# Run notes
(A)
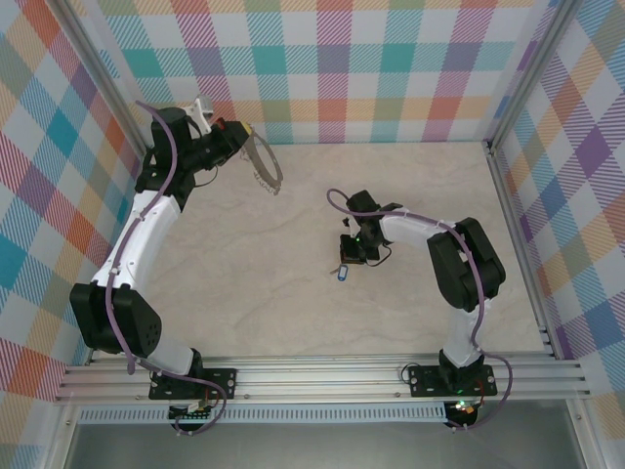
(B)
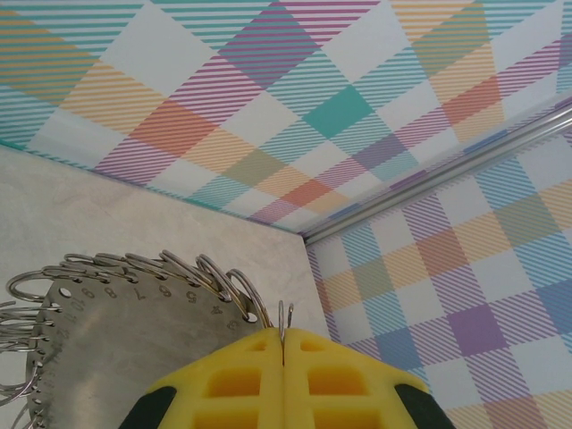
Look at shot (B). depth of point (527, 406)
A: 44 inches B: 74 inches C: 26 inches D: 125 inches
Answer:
C
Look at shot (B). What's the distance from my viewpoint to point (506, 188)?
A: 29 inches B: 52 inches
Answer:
A
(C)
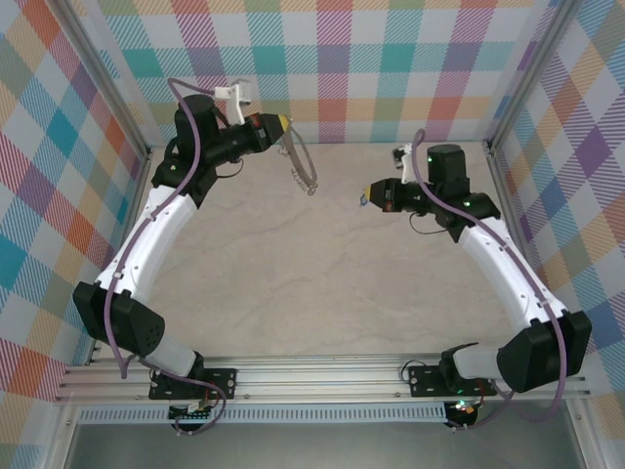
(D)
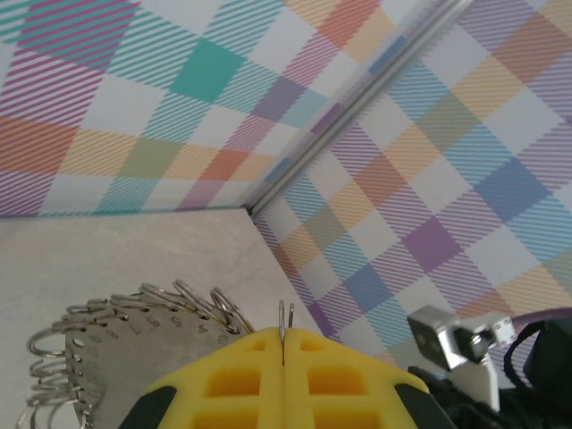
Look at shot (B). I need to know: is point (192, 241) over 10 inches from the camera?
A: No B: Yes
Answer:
B
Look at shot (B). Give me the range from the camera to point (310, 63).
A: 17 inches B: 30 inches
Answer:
A
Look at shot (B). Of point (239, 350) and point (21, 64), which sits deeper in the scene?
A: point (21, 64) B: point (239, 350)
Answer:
A
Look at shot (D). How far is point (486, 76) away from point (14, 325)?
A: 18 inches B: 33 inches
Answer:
B
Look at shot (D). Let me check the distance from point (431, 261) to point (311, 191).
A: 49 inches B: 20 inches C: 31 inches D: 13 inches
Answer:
D
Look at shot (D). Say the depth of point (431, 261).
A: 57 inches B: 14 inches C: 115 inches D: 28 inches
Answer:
D
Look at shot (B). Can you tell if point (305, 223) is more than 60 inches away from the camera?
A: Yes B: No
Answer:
B
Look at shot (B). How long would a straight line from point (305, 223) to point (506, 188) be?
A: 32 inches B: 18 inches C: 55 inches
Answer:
B
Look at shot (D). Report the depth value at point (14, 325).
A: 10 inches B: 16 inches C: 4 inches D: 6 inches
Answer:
B
